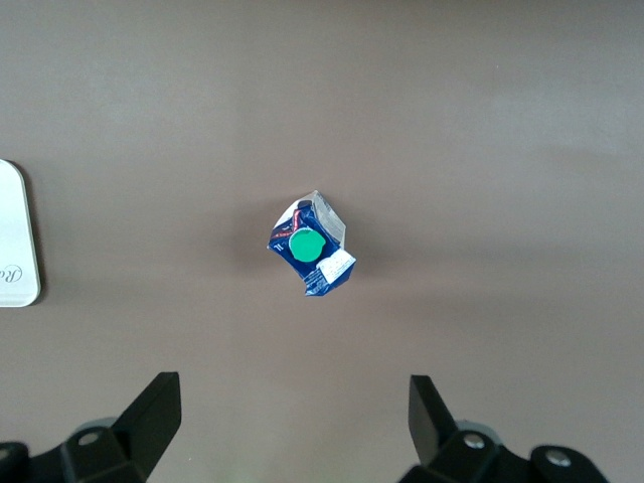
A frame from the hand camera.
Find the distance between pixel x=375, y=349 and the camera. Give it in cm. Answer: It's roughly 61.2 centimetres from the lens.
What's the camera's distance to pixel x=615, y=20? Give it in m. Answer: The camera is 0.516 metres from pixel x=615, y=20.
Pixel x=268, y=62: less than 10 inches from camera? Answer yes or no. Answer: no
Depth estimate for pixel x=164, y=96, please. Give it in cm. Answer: I'd say 52.9 centimetres.
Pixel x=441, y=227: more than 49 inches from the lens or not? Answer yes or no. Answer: no
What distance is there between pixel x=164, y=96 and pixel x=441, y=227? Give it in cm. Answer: I'd say 43.1 centimetres.
